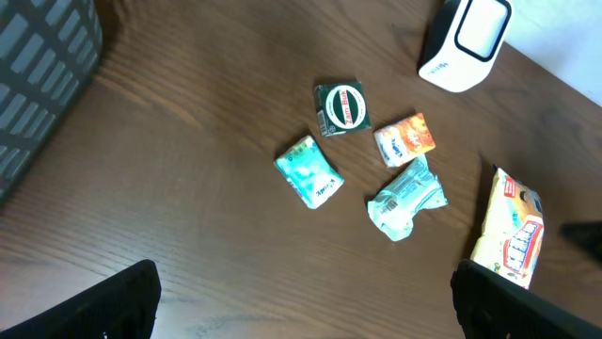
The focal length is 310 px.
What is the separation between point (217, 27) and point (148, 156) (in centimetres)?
17.4

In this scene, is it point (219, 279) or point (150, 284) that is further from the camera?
point (219, 279)

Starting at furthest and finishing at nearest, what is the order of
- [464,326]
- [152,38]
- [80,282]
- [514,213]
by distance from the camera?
[514,213] > [152,38] > [80,282] > [464,326]

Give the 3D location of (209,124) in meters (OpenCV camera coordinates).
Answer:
(-0.108, -0.053, 0.353)

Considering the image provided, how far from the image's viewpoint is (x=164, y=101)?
33.9 centimetres

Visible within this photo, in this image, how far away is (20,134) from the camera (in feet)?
0.80

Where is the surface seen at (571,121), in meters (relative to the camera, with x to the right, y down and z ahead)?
(0.529, -0.095, 0.595)

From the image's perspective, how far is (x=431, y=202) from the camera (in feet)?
1.35

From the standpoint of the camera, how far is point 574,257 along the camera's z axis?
55.9 cm

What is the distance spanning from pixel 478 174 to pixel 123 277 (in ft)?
1.74

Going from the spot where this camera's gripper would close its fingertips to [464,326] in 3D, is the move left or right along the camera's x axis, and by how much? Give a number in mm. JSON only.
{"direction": "right", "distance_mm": 48}

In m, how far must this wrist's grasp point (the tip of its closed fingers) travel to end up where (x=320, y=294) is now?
0.31

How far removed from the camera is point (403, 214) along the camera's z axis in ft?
1.27

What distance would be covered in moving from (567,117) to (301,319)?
633mm

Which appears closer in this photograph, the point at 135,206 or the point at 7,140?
the point at 7,140

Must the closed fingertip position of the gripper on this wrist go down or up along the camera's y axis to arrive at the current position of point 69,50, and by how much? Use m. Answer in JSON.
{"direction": "up", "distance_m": 0.130}

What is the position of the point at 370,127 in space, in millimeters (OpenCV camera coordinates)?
(88, -56, 401)

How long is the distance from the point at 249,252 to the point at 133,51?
26.0cm

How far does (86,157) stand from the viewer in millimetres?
309

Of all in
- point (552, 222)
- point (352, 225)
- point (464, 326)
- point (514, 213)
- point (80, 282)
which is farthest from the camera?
point (552, 222)

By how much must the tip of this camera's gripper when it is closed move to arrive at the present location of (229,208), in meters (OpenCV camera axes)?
(-0.084, 0.011, 0.259)

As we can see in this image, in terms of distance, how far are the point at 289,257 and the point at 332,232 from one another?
6.5 cm

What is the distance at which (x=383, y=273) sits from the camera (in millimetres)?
416

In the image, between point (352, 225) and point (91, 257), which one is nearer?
point (91, 257)

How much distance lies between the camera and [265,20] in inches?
15.27

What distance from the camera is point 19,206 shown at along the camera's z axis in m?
0.29

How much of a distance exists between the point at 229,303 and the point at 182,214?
0.12m
